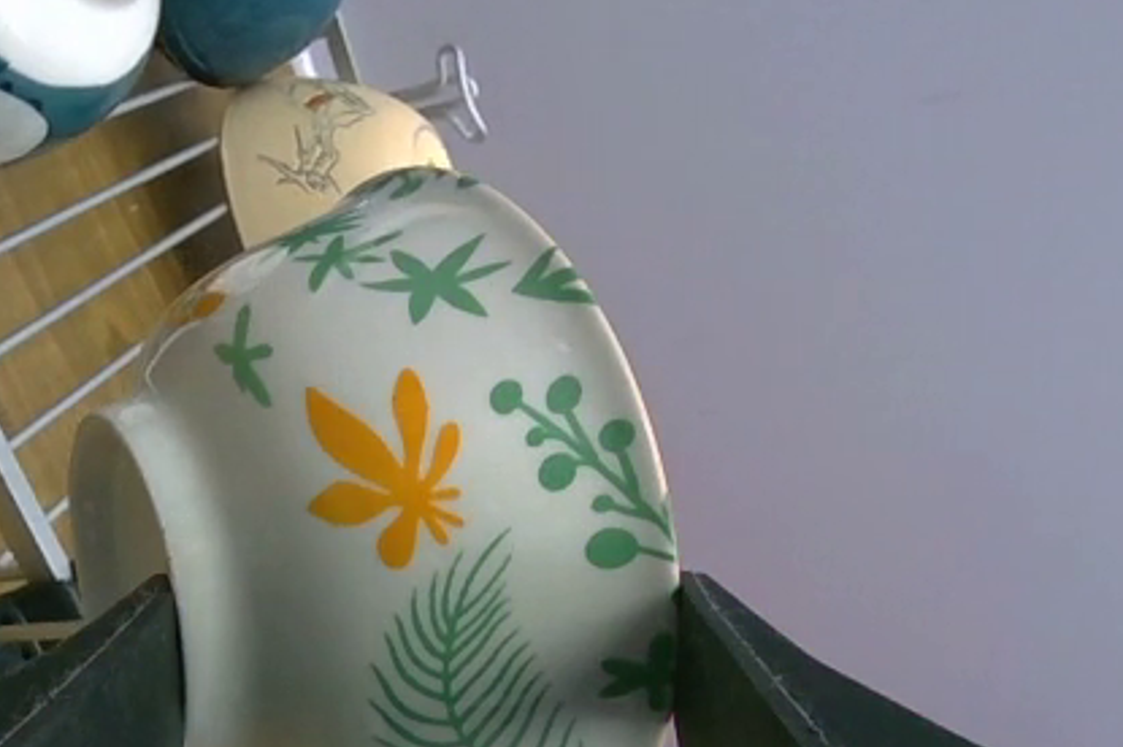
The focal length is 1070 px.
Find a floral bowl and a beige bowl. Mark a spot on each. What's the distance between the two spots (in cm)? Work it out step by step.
Floral bowl: at (380, 453), depth ≈ 13.4 cm
Beige bowl: at (301, 139), depth ≈ 40.7 cm
Difference across the image ≈ 13.3 cm
Depth difference = 40.7 - 13.4 = 27.3 cm
Straight-line distance = √(difference across the image² + depth difference²) = √(13.3² + 27.3²) = 30.4 cm
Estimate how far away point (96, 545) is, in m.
0.160
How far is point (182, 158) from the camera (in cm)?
45.0
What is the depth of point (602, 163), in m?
0.605
